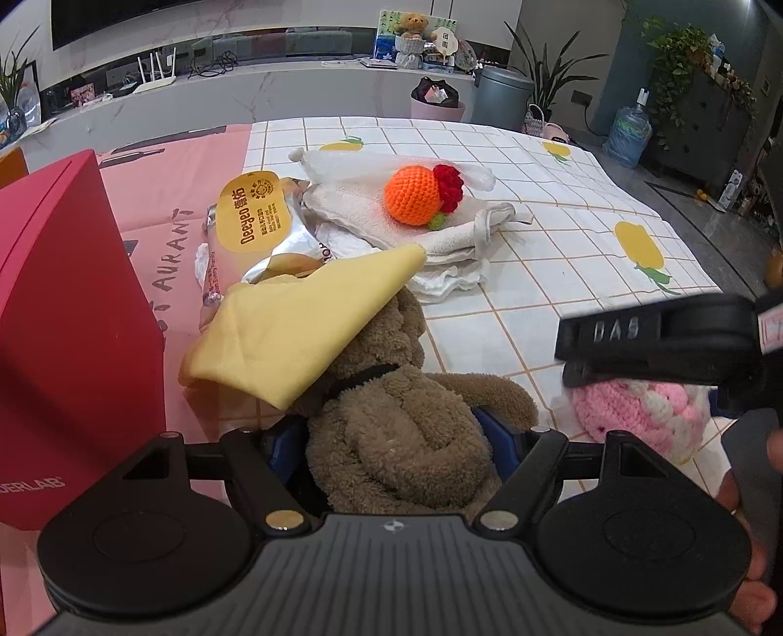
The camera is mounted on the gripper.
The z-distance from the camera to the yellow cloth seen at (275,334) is 4.5 in.
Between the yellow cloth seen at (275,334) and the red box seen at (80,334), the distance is 2.8 in.
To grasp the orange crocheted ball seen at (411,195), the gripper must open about 1.5 in.
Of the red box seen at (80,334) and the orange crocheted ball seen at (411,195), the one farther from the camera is the orange crocheted ball.
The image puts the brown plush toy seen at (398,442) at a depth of 4.1 in.
